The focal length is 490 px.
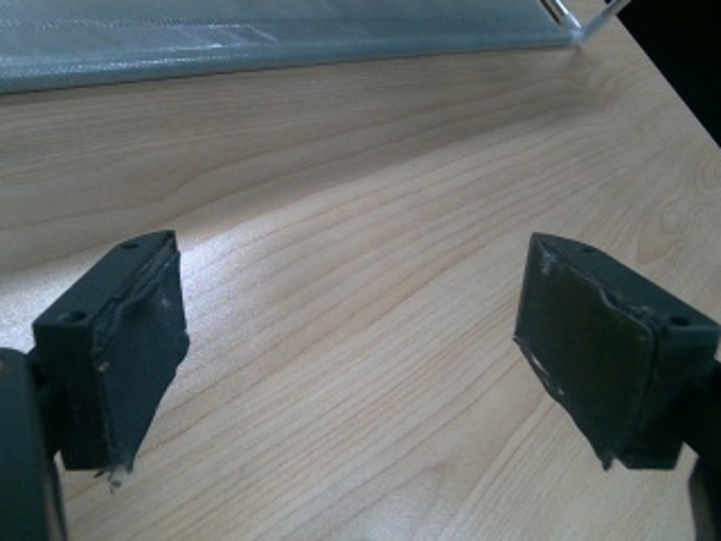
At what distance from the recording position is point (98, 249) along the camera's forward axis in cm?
13.5

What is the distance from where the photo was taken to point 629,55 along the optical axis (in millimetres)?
489

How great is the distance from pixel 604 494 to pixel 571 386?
14.6cm

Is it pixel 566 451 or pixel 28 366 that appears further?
pixel 566 451

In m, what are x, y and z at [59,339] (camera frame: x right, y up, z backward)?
(-0.042, -0.010, -0.065)

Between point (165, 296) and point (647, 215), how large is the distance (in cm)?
35.1

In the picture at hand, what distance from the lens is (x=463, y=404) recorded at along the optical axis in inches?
7.33

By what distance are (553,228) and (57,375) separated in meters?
0.26

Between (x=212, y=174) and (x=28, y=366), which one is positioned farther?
(x=212, y=174)

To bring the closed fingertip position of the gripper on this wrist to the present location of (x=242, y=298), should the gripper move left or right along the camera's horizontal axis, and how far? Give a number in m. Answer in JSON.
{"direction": "left", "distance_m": 0.034}

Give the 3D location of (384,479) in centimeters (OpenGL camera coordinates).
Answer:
(0.7, -6.6, -15.5)

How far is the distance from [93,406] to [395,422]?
0.12m

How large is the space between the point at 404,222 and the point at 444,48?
0.447 feet

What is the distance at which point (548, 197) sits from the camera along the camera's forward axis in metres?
0.29

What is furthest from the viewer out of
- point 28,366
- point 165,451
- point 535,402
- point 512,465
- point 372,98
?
point 372,98

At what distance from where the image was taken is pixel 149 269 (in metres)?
0.09

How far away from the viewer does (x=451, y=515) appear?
0.535 ft

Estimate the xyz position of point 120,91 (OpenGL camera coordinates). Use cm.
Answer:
(-8.3, 6.2, -16.2)

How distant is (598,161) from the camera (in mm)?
345

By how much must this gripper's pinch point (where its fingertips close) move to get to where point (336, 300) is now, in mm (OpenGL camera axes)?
(-5, -15, -67)

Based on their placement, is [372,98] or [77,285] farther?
[372,98]

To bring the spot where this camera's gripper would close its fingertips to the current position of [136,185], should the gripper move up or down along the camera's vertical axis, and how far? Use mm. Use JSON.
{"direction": "up", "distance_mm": 22}

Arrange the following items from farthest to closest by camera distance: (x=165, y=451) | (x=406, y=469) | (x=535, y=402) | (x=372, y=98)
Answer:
(x=372, y=98)
(x=535, y=402)
(x=406, y=469)
(x=165, y=451)

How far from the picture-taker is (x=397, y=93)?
0.821ft

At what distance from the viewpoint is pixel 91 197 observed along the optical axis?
14.1 centimetres

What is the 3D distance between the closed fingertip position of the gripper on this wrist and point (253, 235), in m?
0.07

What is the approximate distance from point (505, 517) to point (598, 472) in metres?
0.06
